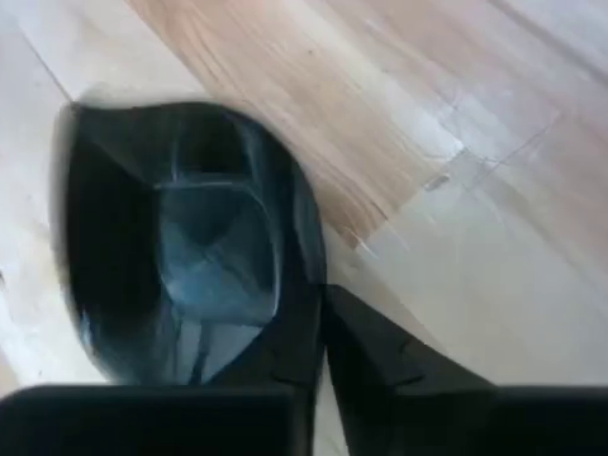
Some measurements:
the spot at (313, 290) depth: 4 in
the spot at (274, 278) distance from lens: 5 in
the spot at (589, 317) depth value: 4 in
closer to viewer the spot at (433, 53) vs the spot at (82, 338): the spot at (433, 53)
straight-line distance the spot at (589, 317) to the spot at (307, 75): 4 in
